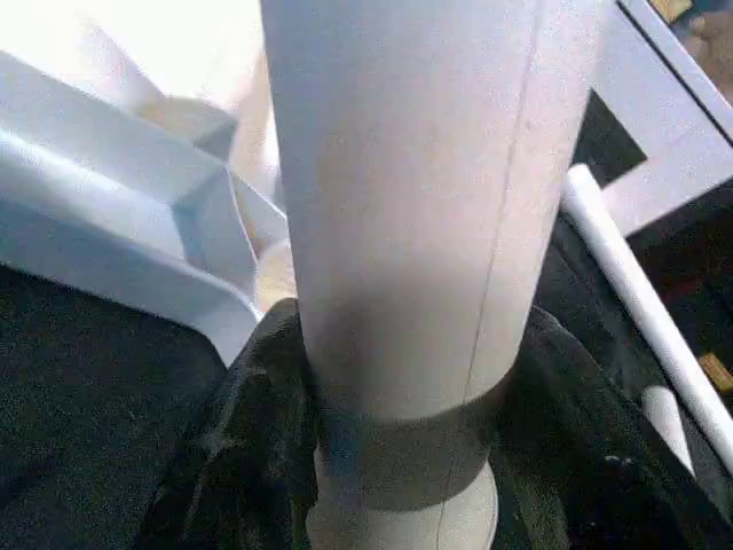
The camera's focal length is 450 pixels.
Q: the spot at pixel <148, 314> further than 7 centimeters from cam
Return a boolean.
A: True
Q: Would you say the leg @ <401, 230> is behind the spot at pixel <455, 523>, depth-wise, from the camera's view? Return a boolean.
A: False
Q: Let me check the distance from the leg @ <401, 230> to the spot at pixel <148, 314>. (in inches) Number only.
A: 5.8
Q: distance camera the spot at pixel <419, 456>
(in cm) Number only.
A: 8.3
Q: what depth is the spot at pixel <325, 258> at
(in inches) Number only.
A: 2.5
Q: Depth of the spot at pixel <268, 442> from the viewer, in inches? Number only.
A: 2.6
